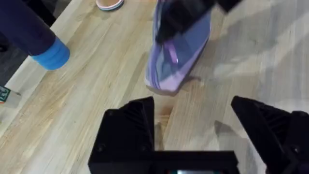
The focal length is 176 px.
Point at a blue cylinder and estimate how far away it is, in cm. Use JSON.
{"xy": [50, 53], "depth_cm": 39.0}
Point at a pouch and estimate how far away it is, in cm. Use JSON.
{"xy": [176, 57], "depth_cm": 28.9}
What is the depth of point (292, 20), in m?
0.387
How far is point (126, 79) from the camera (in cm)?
38.3
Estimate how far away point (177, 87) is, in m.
0.325
